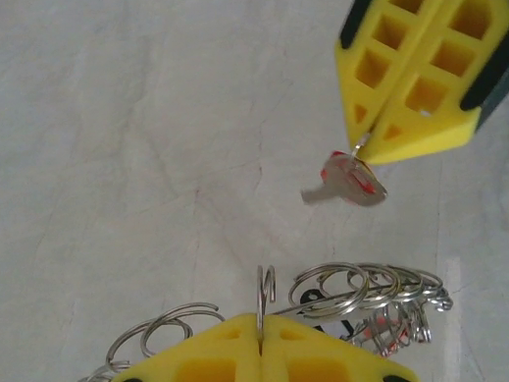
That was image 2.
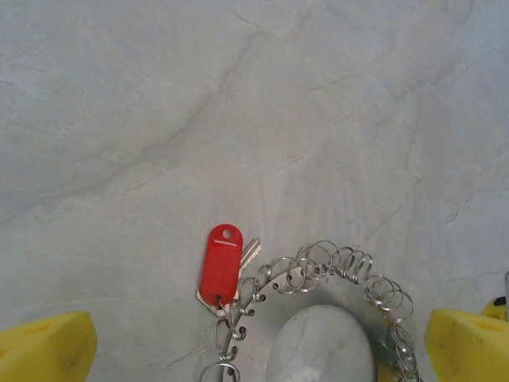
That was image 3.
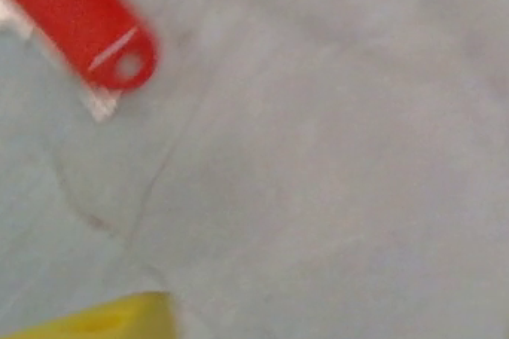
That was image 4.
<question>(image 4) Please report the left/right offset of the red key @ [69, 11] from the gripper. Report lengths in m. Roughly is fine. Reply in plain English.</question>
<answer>The lateral move that lines the hand up with the red key @ [69, 11] is 0.07 meters to the left.</answer>
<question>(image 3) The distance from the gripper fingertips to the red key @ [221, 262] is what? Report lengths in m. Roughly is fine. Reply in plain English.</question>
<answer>From the fingertips, the distance to the red key @ [221, 262] comes to 0.11 meters.</answer>
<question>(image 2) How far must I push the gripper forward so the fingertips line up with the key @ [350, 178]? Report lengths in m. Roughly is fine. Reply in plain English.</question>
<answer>The gripper's remaining advance to be level with the key @ [350, 178] is 0.06 meters.</answer>
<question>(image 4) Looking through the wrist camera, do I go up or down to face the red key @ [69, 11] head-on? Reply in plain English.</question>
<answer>In the camera picture, the vertical way to aim at the red key @ [69, 11] is up.</answer>
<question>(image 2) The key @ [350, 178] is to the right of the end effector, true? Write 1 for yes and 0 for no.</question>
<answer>1</answer>
